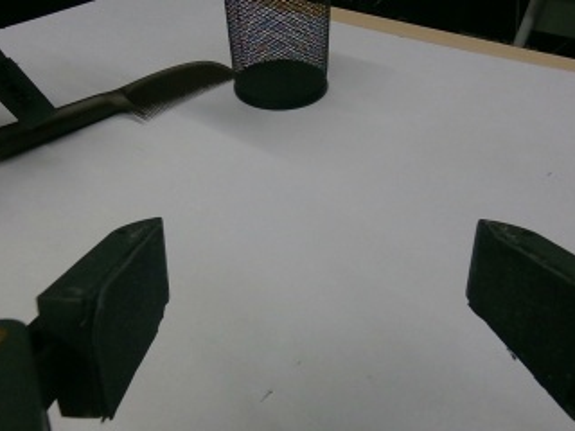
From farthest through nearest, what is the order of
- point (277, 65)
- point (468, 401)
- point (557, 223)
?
point (277, 65) → point (557, 223) → point (468, 401)

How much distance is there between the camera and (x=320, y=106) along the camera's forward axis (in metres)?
0.322

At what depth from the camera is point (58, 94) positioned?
0.348 m

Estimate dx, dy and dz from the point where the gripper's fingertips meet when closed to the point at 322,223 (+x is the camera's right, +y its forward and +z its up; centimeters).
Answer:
(1.3, 11.8, 0.4)

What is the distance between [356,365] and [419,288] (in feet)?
0.177

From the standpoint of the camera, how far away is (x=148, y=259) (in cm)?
8.5

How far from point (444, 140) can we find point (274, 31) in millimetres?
146

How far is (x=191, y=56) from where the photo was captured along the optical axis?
0.398 m

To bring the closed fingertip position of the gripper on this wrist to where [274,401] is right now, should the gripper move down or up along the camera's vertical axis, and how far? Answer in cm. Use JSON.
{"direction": "down", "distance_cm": 6.9}

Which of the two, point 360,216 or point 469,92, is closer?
point 360,216

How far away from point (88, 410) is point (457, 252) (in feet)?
0.638

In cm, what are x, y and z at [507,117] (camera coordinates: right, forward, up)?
(17.2, 30.5, 7.6)

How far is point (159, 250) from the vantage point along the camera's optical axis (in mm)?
92

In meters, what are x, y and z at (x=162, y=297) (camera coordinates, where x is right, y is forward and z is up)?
(-0.030, 0.093, -0.020)

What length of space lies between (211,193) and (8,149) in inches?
6.15

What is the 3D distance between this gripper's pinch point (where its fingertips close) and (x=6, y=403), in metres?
0.079

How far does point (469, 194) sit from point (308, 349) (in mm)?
145

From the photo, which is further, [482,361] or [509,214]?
[509,214]

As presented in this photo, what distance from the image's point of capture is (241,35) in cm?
28.8

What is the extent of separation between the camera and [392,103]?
0.324 meters

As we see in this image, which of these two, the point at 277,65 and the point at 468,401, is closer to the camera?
the point at 468,401

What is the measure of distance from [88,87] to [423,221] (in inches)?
12.47

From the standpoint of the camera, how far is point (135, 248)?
3.12 inches

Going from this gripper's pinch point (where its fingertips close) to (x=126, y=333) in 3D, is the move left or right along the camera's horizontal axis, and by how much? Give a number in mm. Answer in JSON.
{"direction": "left", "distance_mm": 38}

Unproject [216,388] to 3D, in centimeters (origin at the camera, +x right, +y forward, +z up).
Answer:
(-3.0, 16.4, -7.4)

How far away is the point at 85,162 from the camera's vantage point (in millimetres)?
277

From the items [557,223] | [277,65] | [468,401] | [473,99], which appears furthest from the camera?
[473,99]
